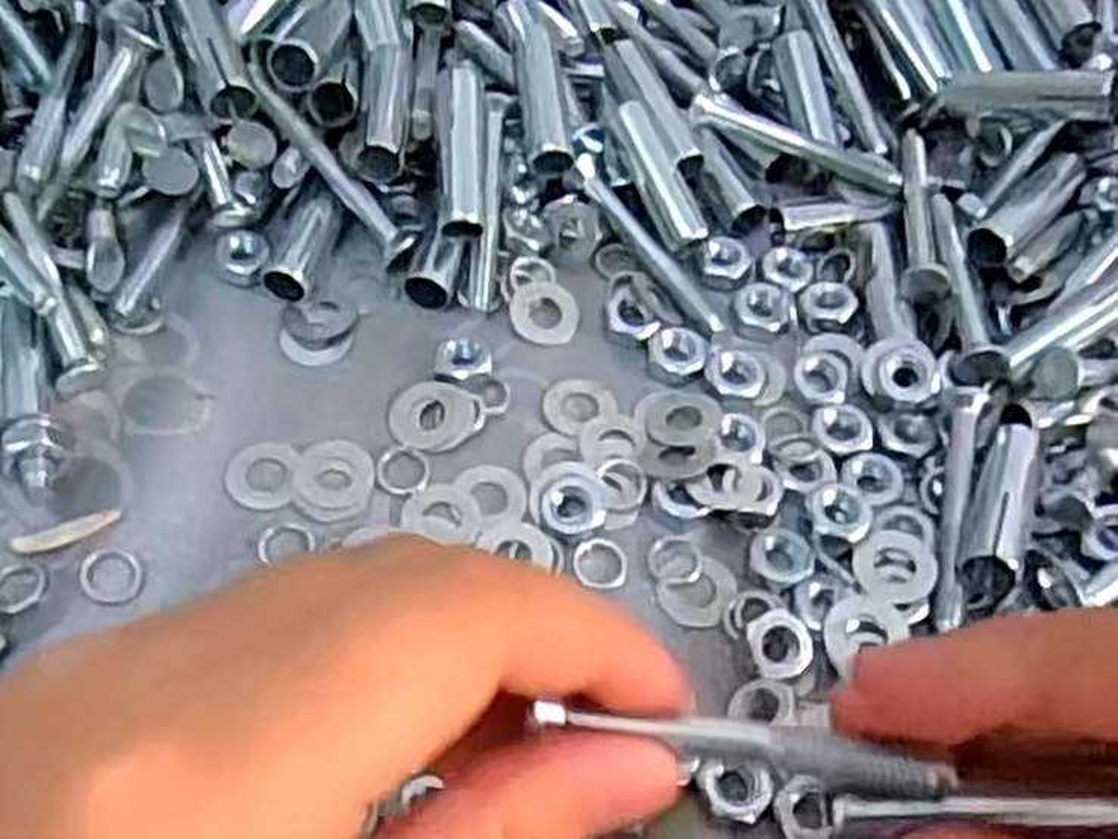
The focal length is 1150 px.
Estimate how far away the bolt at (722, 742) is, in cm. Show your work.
Opposite edges: (538, 702), (958, 788)
Physical span: about 5.6 cm
Span in pixels = sqrt((958 - 538)^2 + (788 - 702)^2) = 429 px
Distance from the camera = focal length * physical span / span in pixels = 1150 * 5.6 / 429 = 15.0 cm
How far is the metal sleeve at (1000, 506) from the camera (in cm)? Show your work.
Opposite edges: (1023, 407), (980, 609)
Physical span: about 4.2 cm
Span in pixels = sqrt((1023 - 980)^2 + (609 - 407)^2) = 207 px
Distance from the camera = focal length * physical span / span in pixels = 1150 * 4.2 / 207 = 23.3 cm
